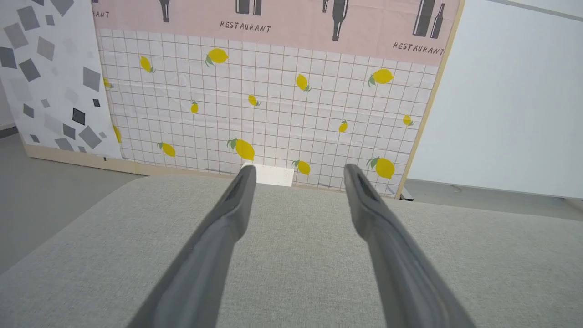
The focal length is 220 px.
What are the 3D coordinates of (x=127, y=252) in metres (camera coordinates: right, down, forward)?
(-0.198, 0.117, 0.264)

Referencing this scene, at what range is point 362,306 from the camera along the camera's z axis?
224mm

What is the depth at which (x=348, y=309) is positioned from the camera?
0.722 feet

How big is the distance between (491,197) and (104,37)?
6.373 ft

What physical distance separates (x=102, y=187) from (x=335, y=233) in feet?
3.640

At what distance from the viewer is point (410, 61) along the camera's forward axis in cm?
76.6

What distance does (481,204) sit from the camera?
44.04 inches

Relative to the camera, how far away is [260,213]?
0.348 metres

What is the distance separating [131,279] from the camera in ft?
0.758

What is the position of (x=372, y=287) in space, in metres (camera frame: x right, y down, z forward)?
(0.092, 0.147, 0.244)

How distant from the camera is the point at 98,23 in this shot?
0.775 m

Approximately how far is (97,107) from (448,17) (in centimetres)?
138.3

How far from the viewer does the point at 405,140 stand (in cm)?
88.1

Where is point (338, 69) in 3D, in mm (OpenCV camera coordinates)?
(170, -310, 793)

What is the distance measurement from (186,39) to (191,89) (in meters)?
0.176

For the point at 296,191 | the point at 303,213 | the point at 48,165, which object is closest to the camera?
the point at 303,213

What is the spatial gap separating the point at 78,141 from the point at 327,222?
126.7 centimetres

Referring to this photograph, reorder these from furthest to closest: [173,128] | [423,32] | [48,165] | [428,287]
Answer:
[48,165] > [173,128] > [423,32] > [428,287]

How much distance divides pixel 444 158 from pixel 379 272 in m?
1.263

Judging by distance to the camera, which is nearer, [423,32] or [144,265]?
[144,265]

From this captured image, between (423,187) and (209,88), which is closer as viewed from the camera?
(209,88)

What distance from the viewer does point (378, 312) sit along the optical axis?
21.9 centimetres

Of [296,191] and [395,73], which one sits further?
[395,73]
